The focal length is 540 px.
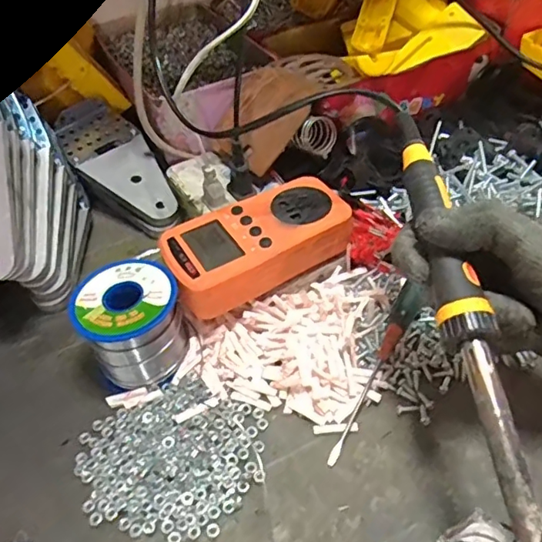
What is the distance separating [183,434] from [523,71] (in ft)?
1.512

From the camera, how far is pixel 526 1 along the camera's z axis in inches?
20.21

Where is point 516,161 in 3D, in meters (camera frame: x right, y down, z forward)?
(0.207, -0.092, 0.454)

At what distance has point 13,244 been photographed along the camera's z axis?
0.350 meters

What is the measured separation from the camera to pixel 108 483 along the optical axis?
12.25 inches

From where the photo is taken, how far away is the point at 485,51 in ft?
1.703

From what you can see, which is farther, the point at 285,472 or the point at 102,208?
the point at 102,208

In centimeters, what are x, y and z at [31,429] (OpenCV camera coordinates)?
(-15.3, 10.1, 34.4)

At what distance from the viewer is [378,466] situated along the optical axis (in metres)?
0.311

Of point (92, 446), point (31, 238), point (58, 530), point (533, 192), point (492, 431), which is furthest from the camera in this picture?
point (533, 192)

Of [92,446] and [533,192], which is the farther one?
[533,192]

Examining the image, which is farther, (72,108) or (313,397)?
(72,108)

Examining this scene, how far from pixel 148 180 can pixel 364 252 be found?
207mm

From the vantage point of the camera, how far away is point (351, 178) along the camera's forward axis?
48.6 cm

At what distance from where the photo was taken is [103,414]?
34.6cm

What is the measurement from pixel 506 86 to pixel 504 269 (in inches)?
13.54

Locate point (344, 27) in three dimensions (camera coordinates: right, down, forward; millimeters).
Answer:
(78, -257, 571)

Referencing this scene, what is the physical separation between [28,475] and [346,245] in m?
0.249

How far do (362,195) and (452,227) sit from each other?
0.732 feet

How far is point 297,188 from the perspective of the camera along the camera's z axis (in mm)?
393

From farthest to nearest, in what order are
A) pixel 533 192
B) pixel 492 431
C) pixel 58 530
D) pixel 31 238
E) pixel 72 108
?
pixel 72 108
pixel 533 192
pixel 31 238
pixel 58 530
pixel 492 431

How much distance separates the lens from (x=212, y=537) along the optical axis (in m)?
0.288

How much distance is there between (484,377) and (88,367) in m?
0.260
